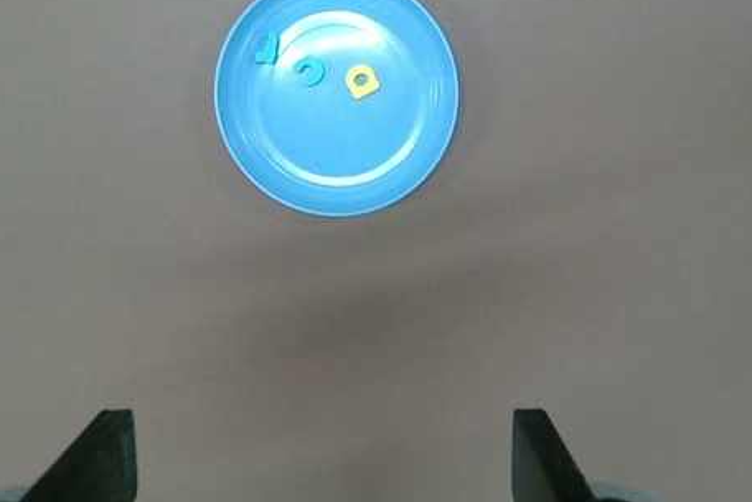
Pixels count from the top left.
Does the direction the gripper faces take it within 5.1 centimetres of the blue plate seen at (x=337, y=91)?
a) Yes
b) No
b
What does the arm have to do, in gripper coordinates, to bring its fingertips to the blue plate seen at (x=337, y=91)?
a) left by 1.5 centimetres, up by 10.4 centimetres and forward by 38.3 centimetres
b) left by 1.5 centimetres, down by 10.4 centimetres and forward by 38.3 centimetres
a
